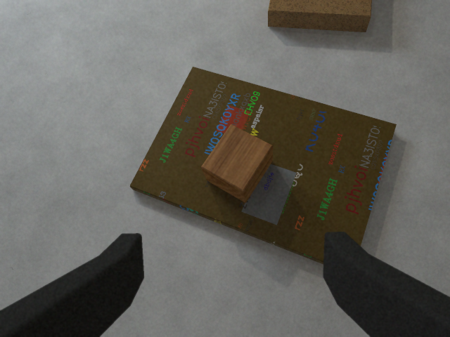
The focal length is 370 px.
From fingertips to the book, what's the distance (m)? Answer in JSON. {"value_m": 0.202}
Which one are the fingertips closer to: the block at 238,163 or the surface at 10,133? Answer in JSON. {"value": "block at 238,163"}
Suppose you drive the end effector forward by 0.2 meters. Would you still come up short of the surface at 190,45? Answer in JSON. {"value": true}
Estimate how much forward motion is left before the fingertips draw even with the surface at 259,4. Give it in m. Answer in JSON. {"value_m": 0.320}
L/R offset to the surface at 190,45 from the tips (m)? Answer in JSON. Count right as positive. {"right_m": -0.047}
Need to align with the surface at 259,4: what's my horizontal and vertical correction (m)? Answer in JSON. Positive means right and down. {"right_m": 0.030, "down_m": -0.160}
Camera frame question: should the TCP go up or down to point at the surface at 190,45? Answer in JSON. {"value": "up"}
